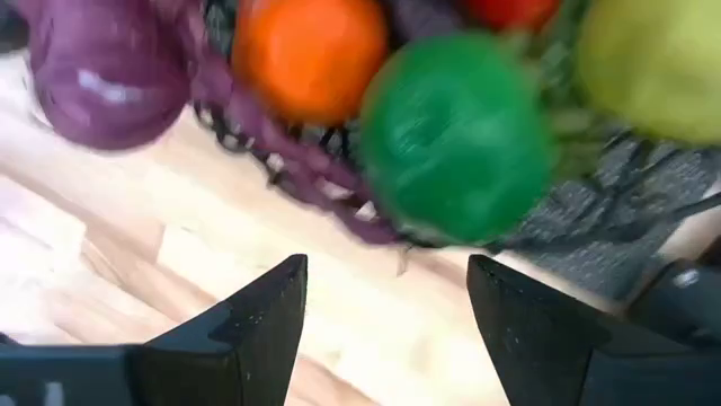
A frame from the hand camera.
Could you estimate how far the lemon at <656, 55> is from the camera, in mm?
122 mm.
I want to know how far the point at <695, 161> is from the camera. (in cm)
22.7 cm.
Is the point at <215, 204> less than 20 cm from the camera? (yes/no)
No.
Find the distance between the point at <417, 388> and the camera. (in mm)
313 mm.
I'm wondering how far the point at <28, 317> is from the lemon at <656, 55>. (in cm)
56.7 cm.
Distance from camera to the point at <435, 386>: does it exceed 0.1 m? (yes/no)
Yes.
